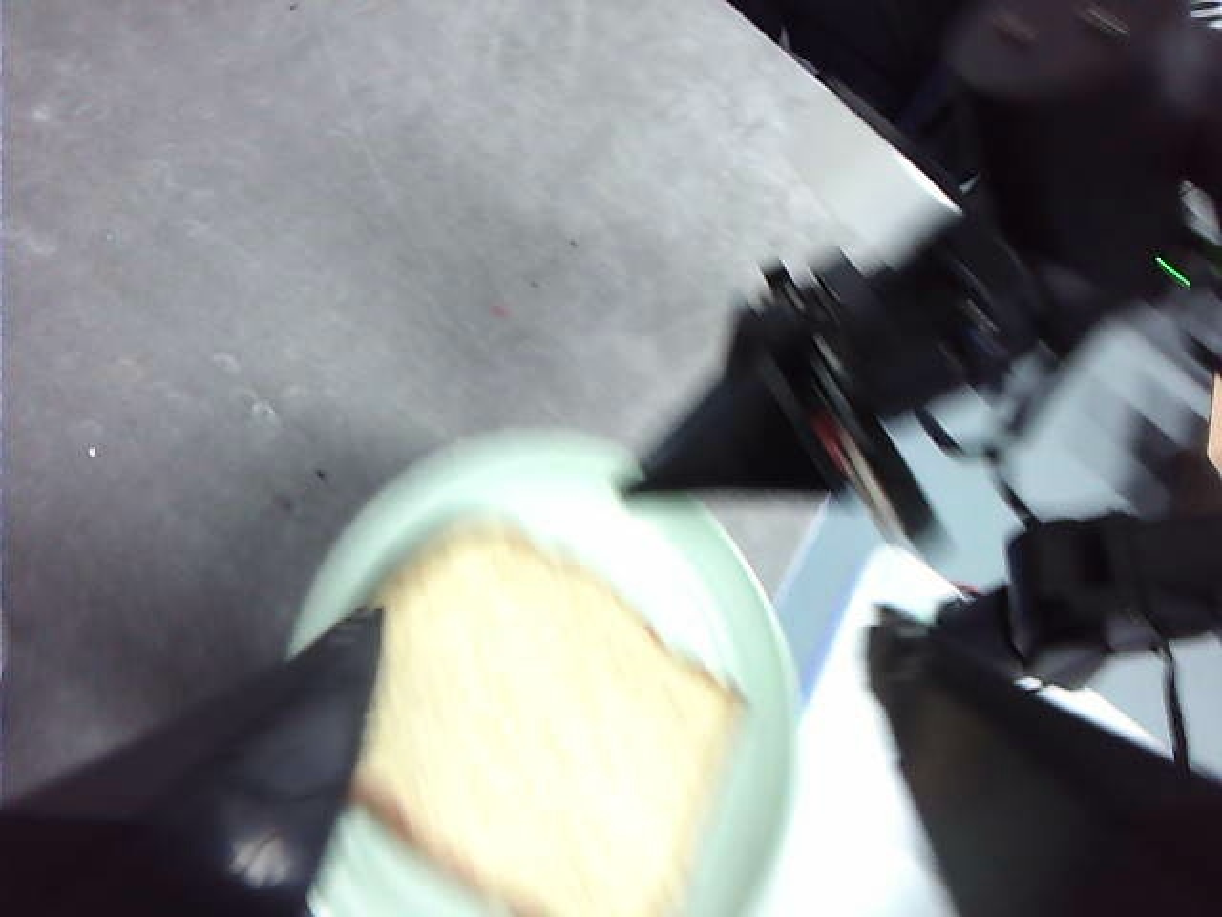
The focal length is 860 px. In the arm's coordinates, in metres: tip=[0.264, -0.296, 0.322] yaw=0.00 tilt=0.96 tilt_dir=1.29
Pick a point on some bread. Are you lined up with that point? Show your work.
Bread: at (545, 753)
Going straight down, the gripper lands at: (476, 766)
Offset right in the image ≈ 0.017 m
Offset up in the image ≈ 0.004 m
Image right, in the arm's axes = (cos(yaw), sin(yaw)) = (cos(0.00), sin(0.00)) = (1.000, 0.000)
Image up, in the arm's axes = (-sin(yaw), cos(yaw)) = (0.000, 1.000)
Move = offset right × image right + offset up × image up = 0.017 × (1.000, 0.000) + 0.004 × (0.000, 1.000) = (0.017, 0.004) m
New position = tip + move = (0.264, -0.296) + (0.017, 0.004) = (0.281, -0.292) m
Distance to move = √(0.017² + 0.004²) = 0.017 m
Lined up (within 0.02 m)? 0.017 < 0.02, so yes
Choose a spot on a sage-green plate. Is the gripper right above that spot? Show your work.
Sage-green plate: at (659, 549)
Going straight down, the gripper lands at: (476, 766)
Offset right in the image ≈ 0.064 m
Offset up in the image ≈ 0.083 m
Image right, in the arm's axes = (cos(yaw), sin(yaw)) = (cos(0.00), sin(0.00)) = (1.000, 0.000)
Image up, in the arm's axes = (-sin(yaw), cos(yaw)) = (0.000, 1.000)
Move = offset right × image right + offset up × image up = 0.064 × (1.000, 0.000) + 0.083 × (0.000, 1.000) = (0.064, 0.083) m
New position = tip + move = (0.264, -0.296) + (0.064, 0.083) = (0.328, -0.213) m
Distance to move = √(0.064² + 0.083²) = 0.105 m
Lined up (within 0.02 m)? 0.105 ≥ 0.02, so no
